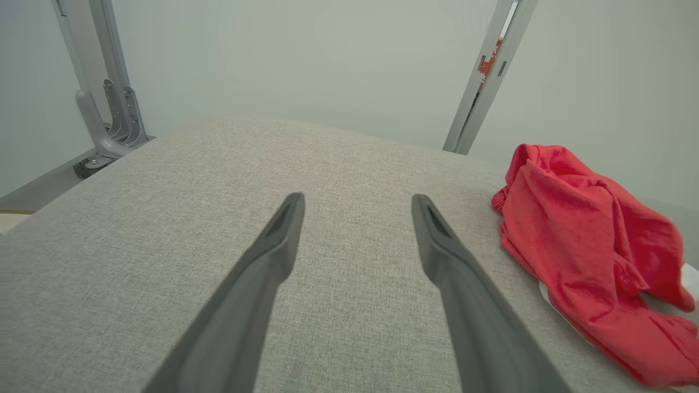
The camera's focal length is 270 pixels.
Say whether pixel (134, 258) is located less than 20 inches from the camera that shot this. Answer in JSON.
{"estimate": true}
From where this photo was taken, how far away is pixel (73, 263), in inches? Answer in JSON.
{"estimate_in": 7.6}
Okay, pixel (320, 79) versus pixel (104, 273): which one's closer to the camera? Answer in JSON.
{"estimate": "pixel (104, 273)"}
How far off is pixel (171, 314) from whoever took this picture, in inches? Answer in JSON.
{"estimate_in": 6.8}
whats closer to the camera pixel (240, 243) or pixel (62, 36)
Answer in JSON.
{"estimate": "pixel (240, 243)"}
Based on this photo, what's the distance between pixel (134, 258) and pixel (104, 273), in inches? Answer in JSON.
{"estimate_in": 0.8}
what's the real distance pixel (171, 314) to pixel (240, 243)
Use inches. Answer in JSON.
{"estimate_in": 2.7}
